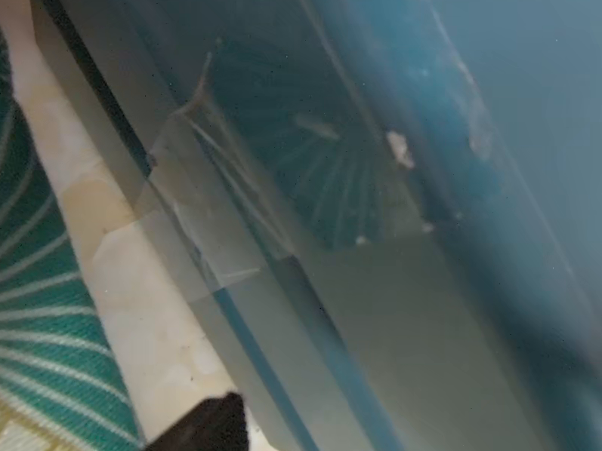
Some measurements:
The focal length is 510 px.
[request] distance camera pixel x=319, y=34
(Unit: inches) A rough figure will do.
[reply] About 3 inches
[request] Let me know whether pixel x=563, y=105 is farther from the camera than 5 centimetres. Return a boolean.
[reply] True
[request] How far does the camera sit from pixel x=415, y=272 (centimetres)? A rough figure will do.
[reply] About 9 centimetres
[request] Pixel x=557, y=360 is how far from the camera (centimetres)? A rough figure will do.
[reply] About 7 centimetres
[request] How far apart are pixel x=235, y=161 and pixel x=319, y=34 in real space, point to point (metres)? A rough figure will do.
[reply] About 0.06 metres
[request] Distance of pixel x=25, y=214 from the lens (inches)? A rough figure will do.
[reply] About 6 inches
